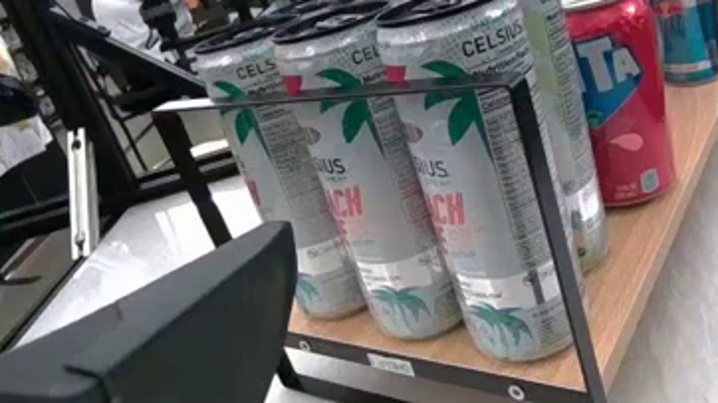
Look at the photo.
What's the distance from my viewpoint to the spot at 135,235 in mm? 738
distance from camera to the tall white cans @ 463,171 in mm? 239
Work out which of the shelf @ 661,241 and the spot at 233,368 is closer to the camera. spot at 233,368
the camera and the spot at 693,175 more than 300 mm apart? Yes
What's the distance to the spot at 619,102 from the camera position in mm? 328
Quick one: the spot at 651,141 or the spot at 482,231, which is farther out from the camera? spot at 651,141
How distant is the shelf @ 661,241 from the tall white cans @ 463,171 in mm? 159
